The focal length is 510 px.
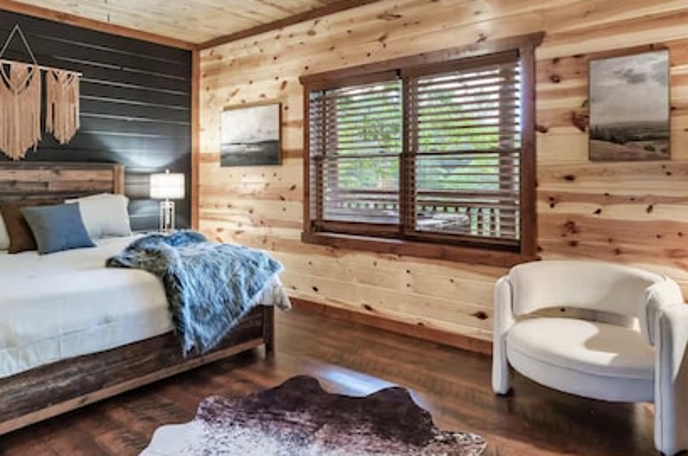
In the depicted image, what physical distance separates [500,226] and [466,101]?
0.91m

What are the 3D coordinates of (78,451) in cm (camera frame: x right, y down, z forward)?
(-119, 100, 228)

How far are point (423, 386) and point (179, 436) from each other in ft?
4.61

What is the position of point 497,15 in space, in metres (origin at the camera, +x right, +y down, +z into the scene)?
(1.02, -1.43, 3.44)

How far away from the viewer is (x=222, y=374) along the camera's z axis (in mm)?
3191

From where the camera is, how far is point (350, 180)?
4.38 m

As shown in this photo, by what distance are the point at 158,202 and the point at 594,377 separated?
4282mm

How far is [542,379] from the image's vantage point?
263cm

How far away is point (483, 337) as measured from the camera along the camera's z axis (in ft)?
12.0

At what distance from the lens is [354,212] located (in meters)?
4.39

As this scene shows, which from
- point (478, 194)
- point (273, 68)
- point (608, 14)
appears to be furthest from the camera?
point (273, 68)

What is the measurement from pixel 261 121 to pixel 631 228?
10.5ft

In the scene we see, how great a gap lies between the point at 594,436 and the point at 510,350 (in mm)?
528

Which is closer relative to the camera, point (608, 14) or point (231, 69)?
point (608, 14)

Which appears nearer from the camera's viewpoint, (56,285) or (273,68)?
(56,285)

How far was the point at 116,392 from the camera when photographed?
274cm

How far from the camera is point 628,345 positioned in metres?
2.58

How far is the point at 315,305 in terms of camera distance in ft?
15.1

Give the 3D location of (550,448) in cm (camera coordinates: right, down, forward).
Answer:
(92, 98, 243)

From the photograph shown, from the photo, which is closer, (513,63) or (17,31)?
(513,63)

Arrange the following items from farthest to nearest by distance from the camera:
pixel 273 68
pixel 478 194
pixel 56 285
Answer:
pixel 273 68, pixel 478 194, pixel 56 285

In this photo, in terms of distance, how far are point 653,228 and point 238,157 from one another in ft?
11.7

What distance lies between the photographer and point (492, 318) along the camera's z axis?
11.8 ft
